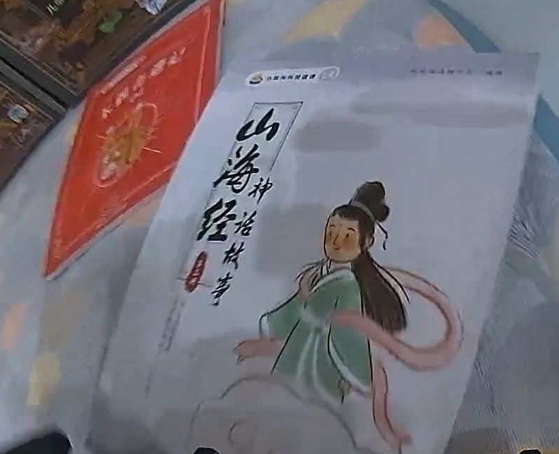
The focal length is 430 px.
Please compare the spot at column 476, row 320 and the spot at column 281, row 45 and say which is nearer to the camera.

Between the spot at column 281, row 45 and the spot at column 476, row 320, the nearer to the camera turns out to be the spot at column 476, row 320.

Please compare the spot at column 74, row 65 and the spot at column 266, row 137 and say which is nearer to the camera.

Between the spot at column 266, row 137 and the spot at column 74, row 65, the nearer to the camera turns out to be the spot at column 266, row 137.

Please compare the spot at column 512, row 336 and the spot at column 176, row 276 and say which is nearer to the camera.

Between the spot at column 176, row 276 and the spot at column 512, row 336, the nearer to the camera turns out to be the spot at column 512, row 336.

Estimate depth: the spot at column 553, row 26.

The spot at column 553, row 26 sits 0.150 m from the camera.

